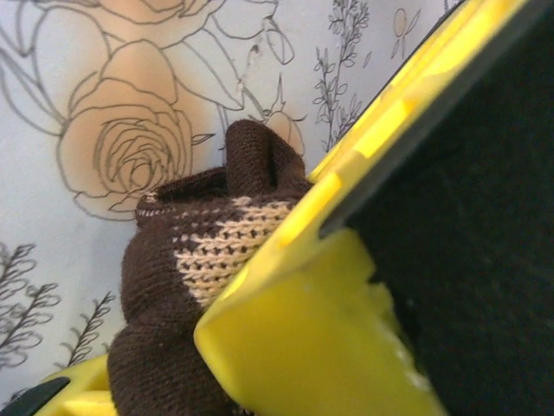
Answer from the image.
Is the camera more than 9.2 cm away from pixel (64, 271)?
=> No.
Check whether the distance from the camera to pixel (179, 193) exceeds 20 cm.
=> No.
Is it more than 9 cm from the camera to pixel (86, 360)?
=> No.
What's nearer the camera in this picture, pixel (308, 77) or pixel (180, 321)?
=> Pixel (180, 321).
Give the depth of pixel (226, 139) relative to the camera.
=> 7.8 cm.
